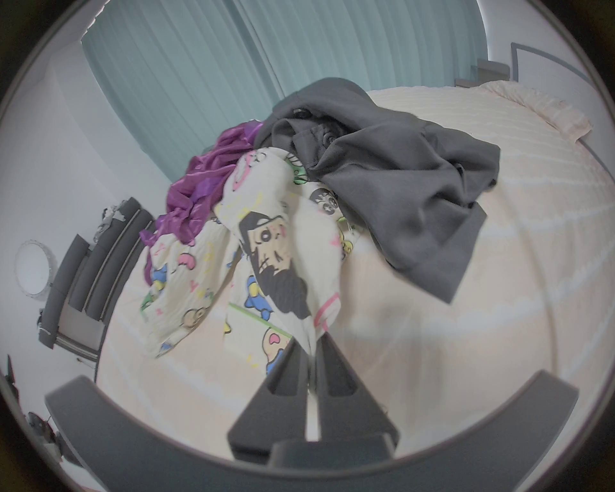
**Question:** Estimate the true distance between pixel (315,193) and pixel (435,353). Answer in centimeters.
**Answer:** 15.0

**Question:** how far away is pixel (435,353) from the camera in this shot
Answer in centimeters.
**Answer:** 7.8

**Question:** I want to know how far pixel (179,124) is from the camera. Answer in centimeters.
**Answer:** 105.3

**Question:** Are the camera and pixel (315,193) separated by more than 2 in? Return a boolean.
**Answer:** True

